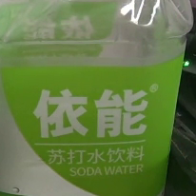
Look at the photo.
Give the 3D distance separating the spot at (129, 6) and the spot at (124, 45). Answer: Around 0.9 centimeters.
What's the distance between the spot at (110, 95) and the spot at (170, 193)? Answer: Around 3.7 centimeters.
What's the 3D distance the spot at (33, 105) to the spot at (73, 191)? Answer: Around 2.6 centimeters.
Determine whether the spot at (110, 95) is positioned at a distance of less than 4 centimeters from the camera. Write 1 for yes and 0 for no. Answer: 0
which is deeper the spot at (25, 26) or the spot at (170, 193) Answer: The spot at (170, 193).
